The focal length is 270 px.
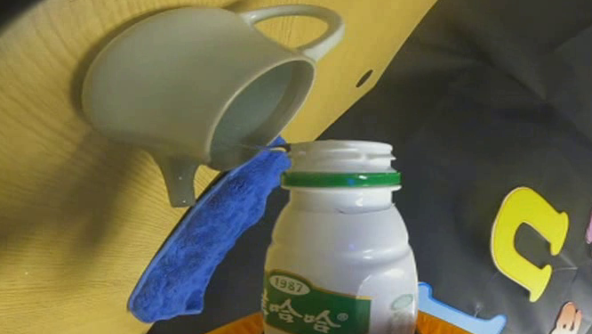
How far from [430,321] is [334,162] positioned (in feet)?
0.32

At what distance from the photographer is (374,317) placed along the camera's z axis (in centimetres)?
7.2

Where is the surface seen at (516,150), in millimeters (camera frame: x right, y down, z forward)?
(563, -91, 520)

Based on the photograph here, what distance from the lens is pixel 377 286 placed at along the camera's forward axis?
73mm

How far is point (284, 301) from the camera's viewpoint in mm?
79

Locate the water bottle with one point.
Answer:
(340,281)

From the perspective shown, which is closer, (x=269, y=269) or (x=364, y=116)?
(x=269, y=269)

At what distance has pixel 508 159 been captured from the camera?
52.6 cm

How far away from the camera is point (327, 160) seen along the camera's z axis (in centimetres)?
8.6

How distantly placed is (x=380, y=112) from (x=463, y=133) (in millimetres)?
216

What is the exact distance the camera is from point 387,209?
0.09 metres

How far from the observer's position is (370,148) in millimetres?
86

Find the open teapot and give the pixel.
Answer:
[195,89]

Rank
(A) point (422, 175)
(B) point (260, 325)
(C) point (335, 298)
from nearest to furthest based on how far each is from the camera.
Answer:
(C) point (335, 298), (B) point (260, 325), (A) point (422, 175)

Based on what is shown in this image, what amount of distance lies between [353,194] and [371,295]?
0.119ft

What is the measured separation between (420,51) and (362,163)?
2.323 feet

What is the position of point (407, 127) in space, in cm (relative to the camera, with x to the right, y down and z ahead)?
(26.4, -11.9, 61.0)

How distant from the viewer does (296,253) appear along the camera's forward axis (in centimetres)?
8.0

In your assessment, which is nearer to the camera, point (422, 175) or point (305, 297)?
point (305, 297)
